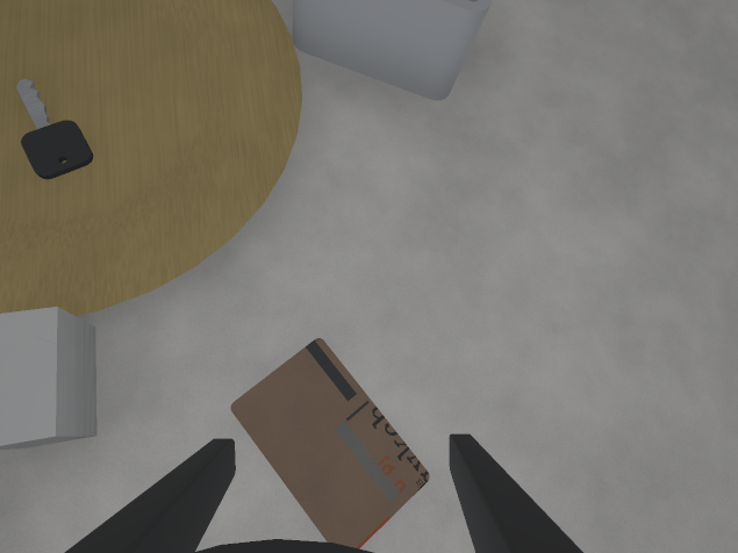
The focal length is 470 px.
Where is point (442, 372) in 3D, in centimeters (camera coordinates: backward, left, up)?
(-23.8, -3.7, -4.9)

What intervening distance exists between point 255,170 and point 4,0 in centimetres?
17.9

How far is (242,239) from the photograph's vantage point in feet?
0.802

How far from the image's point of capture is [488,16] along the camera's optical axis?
32.2cm

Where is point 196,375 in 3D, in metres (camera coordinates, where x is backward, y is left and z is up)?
(-0.220, 0.081, -0.047)

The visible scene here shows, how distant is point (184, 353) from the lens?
0.729 ft

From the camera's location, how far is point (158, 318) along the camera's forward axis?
226 mm

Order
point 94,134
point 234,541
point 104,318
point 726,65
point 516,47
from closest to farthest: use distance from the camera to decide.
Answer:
point 234,541 < point 104,318 < point 94,134 < point 516,47 < point 726,65

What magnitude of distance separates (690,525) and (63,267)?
1.074 feet

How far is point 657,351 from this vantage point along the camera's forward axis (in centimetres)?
26.1

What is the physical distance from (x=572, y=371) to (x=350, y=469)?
128 millimetres

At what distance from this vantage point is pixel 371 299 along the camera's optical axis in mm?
245

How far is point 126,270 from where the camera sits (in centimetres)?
21.8

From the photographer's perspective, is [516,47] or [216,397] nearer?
[216,397]

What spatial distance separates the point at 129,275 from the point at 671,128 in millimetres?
344

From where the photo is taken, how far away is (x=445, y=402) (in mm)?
234

